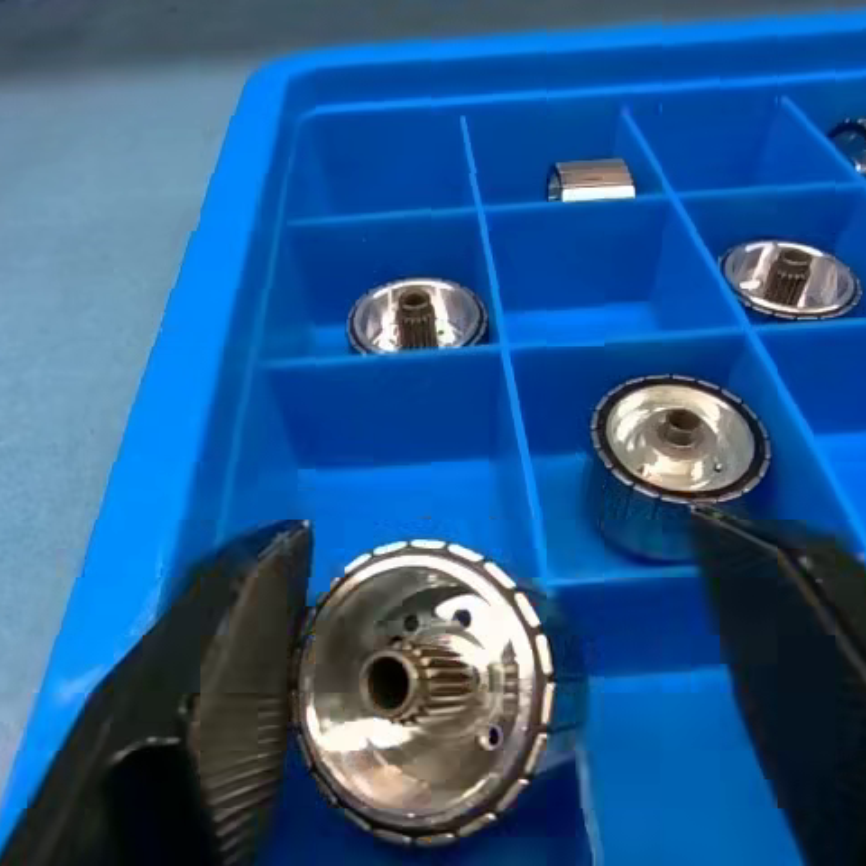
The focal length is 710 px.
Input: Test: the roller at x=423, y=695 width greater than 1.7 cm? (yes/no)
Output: Yes.
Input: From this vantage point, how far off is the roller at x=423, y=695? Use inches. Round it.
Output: 4 in.
